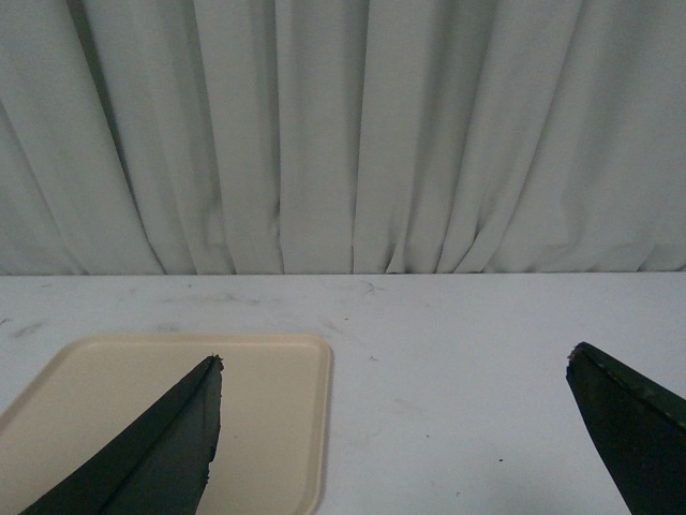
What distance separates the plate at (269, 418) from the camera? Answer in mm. 404
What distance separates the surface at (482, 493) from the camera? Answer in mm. 340
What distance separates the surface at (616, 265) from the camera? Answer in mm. 612
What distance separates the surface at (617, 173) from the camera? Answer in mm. 513
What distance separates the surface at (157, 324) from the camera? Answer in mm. 535
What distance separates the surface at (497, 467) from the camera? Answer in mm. 359
